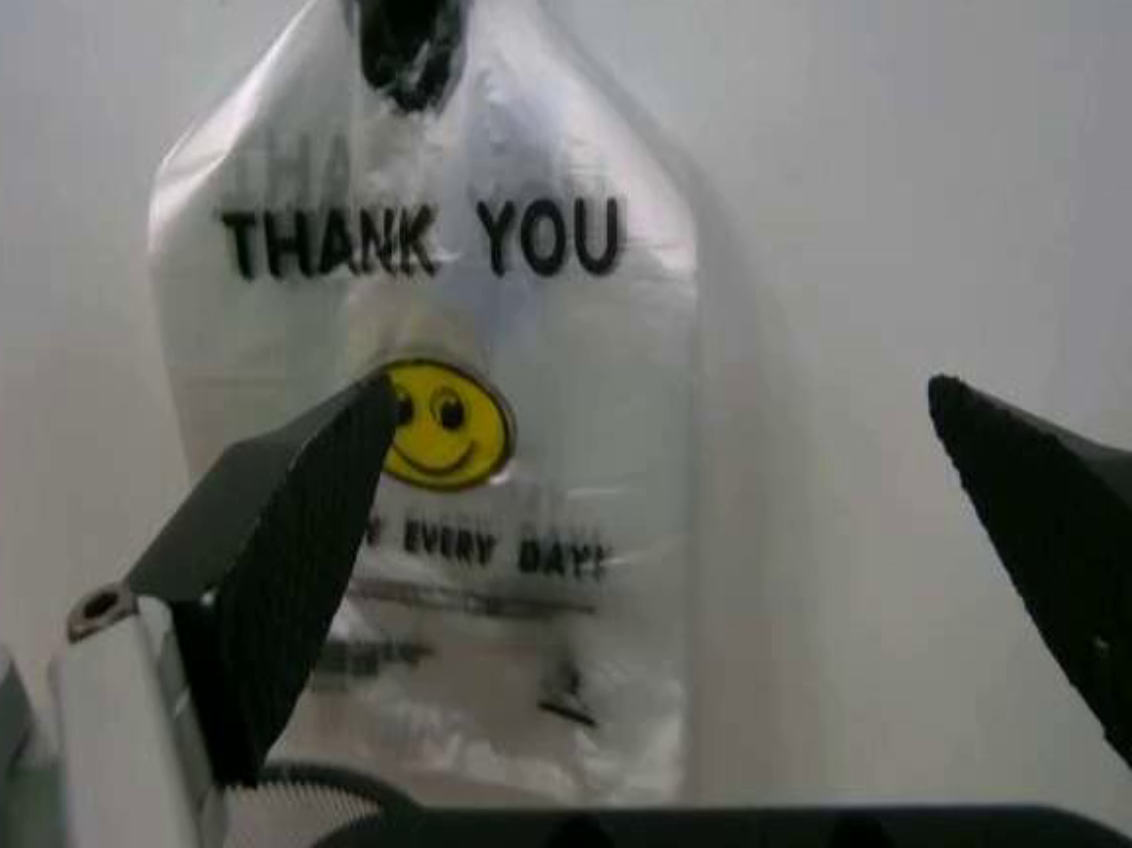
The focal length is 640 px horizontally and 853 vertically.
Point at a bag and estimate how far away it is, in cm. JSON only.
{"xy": [414, 196], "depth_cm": 36.3}
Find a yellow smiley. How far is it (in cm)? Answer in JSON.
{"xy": [453, 435], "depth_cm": 37.6}
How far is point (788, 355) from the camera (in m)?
0.388
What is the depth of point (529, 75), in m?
0.342
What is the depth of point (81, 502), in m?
0.453
